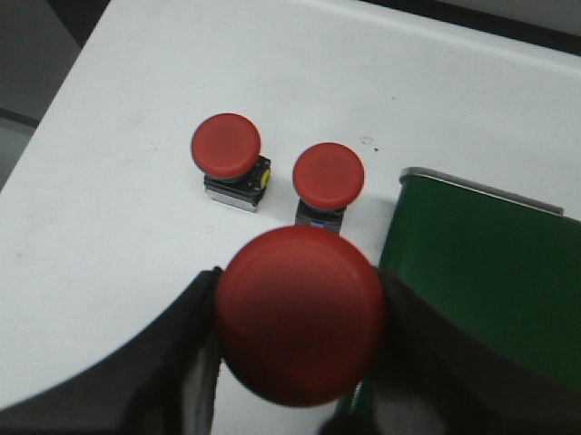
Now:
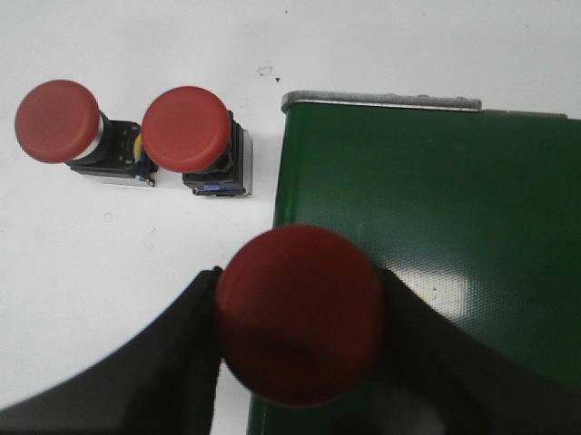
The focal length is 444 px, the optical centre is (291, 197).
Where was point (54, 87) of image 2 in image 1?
[230, 118]
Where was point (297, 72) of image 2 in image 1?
[393, 148]
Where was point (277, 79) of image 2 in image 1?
[375, 149]
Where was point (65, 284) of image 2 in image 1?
[162, 278]
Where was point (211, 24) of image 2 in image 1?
[329, 93]
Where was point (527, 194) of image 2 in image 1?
out of view
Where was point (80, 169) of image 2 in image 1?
[210, 185]
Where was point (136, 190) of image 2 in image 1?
[239, 212]
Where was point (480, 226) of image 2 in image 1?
[551, 306]
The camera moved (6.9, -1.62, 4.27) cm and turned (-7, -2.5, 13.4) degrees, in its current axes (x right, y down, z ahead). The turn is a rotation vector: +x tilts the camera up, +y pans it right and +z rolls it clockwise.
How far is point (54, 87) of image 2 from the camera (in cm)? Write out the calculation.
Match in image 1: (230, 118)
Lens distortion: small
With the camera's turn undone = (230, 118) rotated by (7, 2.5, -13.4) degrees = (225, 76)
Shift in x = 225 − 54 = 171 px
Pixels from centre = 225 − 291 = -66 px
Depth = (focal length × move right − pixels from centre × move ahead) ÷ shift = (444 × 6.9 − (-66) × 4.27) ÷ 171 = (3063.6 − (-281.82)) ÷ 171 = 3345.42 ÷ 171 = 19.6 cm
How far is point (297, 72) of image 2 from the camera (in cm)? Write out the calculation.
Match in image 1: (393, 148)
Lens distortion: small
With the camera's turn undone = (393, 148) rotated by (7, 2.5, -13.4) degrees = (395, 66)
Shift in x = 395 − 297 = 98 px
Pixels from centre = 395 − 291 = 104 px
Depth = (focal length × move right − pixels from centre × move ahead) ÷ shift = (444 × 6.9 − 104 × 4.27) ÷ 98 = (3063.6 − 444.08) ÷ 98 = 2619.52 ÷ 98 = 26.7 cm
